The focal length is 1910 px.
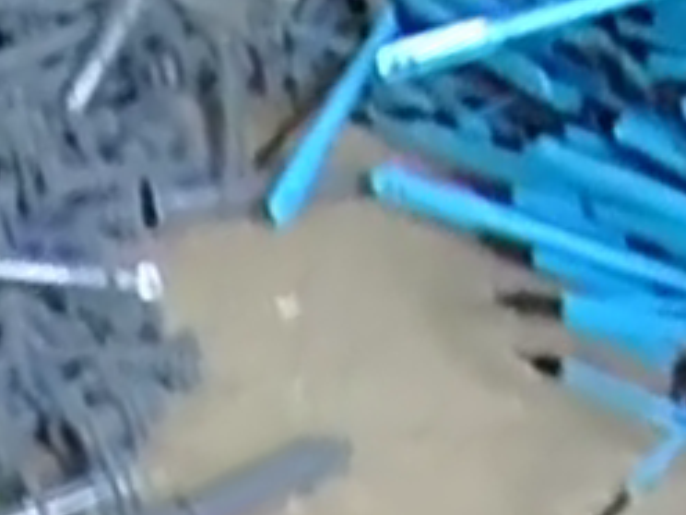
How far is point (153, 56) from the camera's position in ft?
2.690

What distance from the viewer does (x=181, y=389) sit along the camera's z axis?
64.9 cm

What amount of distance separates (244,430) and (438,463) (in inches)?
2.63

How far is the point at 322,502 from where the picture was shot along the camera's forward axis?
2.001ft

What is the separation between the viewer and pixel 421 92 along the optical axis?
2.668 feet

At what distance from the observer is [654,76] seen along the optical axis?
2.402 feet

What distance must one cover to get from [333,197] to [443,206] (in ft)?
0.158

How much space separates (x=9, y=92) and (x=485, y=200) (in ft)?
0.614

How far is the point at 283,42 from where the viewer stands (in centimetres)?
84.0

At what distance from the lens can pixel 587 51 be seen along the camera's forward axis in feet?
2.404

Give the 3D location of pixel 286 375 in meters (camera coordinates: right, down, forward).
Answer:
(-0.020, 0.041, 0.663)

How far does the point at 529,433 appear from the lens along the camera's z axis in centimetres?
64.2

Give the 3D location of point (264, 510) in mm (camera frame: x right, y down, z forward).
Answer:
(-25, 81, 606)

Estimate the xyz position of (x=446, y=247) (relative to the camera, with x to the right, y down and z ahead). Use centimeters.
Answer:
(3.9, -0.3, 72.3)

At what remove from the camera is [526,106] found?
76.7 cm
